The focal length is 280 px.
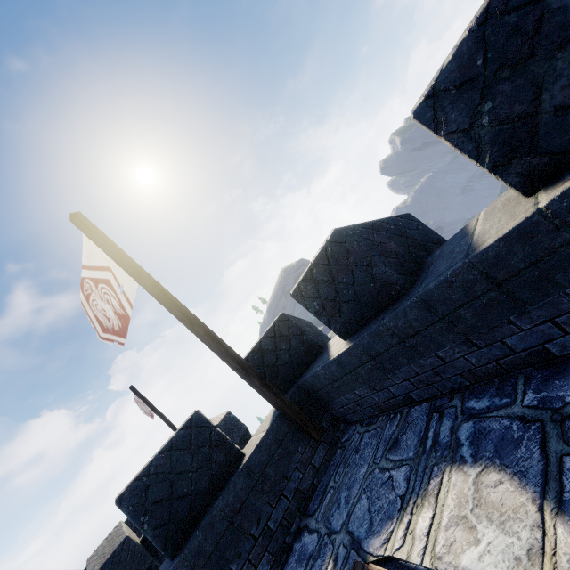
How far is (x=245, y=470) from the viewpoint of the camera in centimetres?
379

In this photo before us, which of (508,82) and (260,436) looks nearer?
(508,82)

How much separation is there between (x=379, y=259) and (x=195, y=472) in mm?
3641

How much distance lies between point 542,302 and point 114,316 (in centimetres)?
655

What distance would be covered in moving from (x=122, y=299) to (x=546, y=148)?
602 centimetres

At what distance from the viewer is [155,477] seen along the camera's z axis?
3660mm

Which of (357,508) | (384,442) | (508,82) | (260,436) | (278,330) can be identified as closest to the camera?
(508,82)

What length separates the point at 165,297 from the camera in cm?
460

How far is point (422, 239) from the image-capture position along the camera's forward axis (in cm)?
335

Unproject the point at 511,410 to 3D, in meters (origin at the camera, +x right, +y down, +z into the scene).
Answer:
(1.74, 0.96, 2.18)

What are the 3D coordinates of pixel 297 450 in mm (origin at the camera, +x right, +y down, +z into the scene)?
(188, 2403, 4145)

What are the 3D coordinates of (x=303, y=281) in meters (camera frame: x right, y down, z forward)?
(0.23, -0.04, 3.62)

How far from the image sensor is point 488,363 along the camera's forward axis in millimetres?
2465

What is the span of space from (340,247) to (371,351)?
123 cm

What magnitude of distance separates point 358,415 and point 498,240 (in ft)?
10.5

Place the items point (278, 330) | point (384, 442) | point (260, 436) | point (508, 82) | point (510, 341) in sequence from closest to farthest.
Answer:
1. point (508, 82)
2. point (510, 341)
3. point (384, 442)
4. point (260, 436)
5. point (278, 330)

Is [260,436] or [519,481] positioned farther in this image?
[260,436]

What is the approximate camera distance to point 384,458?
3137mm

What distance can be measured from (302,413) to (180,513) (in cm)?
198

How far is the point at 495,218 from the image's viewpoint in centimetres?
218

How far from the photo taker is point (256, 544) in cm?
343

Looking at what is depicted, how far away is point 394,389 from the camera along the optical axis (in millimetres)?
3375

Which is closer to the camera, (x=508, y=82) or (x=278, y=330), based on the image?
(x=508, y=82)
